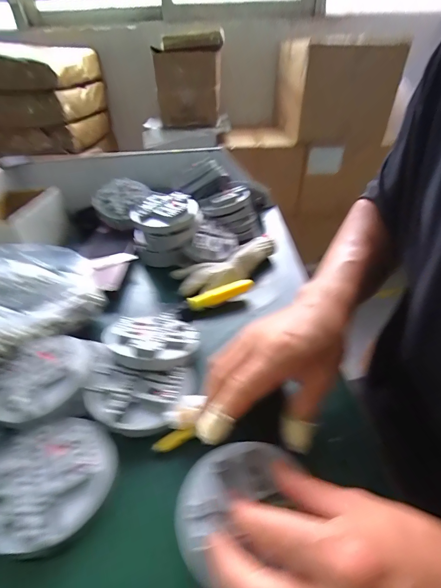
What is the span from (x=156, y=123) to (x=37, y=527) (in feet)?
5.250

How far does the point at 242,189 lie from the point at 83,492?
540mm

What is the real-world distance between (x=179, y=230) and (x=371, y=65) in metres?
1.372

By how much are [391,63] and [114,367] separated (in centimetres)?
166.4

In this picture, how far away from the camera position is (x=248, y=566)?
0.557ft

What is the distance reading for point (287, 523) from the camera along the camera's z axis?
174 mm

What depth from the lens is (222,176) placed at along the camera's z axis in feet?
2.062

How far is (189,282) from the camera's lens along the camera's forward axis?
1.533 feet

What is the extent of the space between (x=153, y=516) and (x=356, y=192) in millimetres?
1639

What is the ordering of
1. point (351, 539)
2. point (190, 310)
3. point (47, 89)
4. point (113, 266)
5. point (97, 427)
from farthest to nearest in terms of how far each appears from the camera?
point (47, 89), point (113, 266), point (190, 310), point (97, 427), point (351, 539)

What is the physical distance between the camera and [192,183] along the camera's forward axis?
59.0 centimetres

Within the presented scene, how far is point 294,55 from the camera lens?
1.423m

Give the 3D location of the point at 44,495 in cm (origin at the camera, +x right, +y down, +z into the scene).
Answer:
(-14.0, 16.1, 24.2)

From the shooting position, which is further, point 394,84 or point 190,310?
point 394,84

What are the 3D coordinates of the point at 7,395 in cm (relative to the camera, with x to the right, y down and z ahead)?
(-21.4, 10.2, 30.4)

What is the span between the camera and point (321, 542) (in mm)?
155

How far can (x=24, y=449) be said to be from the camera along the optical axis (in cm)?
26.7

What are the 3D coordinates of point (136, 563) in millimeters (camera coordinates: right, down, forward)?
(-72, 231, 261)

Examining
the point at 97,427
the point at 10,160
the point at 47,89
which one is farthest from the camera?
the point at 47,89

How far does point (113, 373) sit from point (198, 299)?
15.9 centimetres

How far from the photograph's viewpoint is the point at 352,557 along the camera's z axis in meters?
0.147

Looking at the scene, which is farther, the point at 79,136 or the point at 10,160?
the point at 79,136
